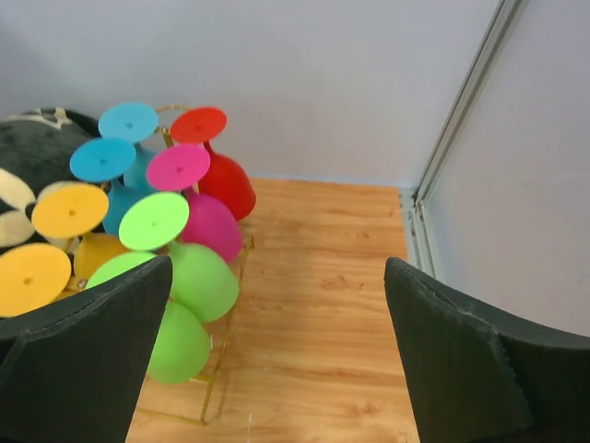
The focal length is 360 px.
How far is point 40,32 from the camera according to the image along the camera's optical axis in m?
0.64

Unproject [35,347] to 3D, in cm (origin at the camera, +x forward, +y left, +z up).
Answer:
(7.1, 5.1, -2.6)

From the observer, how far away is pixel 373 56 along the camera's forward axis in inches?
25.31

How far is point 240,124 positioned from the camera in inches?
30.42

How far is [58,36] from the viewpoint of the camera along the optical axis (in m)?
0.64

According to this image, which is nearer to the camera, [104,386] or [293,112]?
[104,386]

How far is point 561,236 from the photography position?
1.410ft

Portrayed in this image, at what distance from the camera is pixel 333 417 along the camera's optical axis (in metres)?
0.57

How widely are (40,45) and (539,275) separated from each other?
90.2cm

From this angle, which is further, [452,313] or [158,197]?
[158,197]

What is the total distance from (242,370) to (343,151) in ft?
1.65

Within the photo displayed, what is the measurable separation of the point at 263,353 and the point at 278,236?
0.25m

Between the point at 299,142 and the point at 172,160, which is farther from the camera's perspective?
the point at 299,142

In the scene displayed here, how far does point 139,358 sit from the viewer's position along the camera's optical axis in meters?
0.12

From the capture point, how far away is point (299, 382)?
1.969 ft

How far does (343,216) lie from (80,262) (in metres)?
0.54

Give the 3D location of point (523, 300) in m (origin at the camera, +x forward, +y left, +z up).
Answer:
(0.493, -0.321, -0.113)

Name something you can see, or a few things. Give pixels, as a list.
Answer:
- green glasses (198,281)
